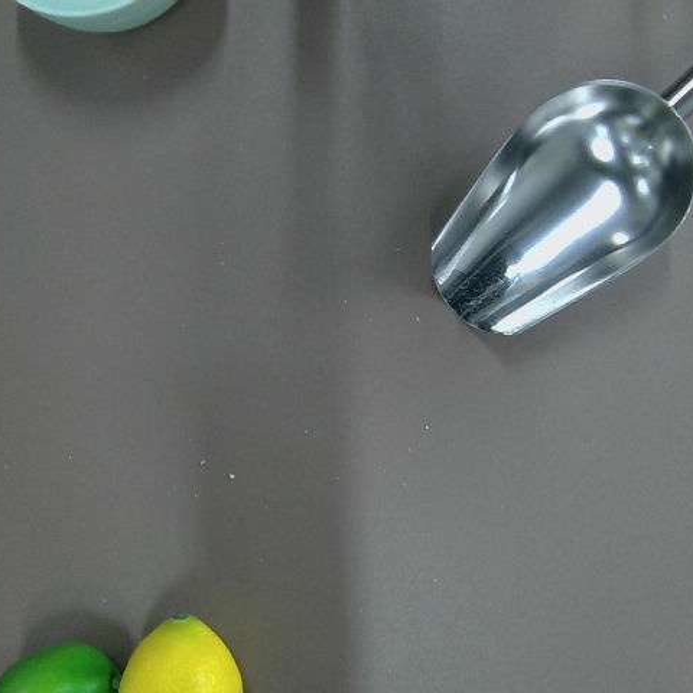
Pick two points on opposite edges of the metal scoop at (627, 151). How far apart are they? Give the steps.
Real size ≈ 9.0 cm
Edges: (565, 92), (689, 209)
Apparent size = √((689 − 565)² + (209 − 92)²) = 170 px
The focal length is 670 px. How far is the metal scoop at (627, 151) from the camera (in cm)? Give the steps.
Depth = focal length × real size / apparent size = 670 × 9.0 / 170 = 35.5 cm
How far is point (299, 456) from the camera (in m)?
0.395
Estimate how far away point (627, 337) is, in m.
0.383
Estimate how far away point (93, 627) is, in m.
0.400
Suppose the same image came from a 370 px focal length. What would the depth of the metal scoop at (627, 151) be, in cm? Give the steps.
Depth = focal length × real size / apparent size = 370 × 9.0 / 170 = 19.6 cm
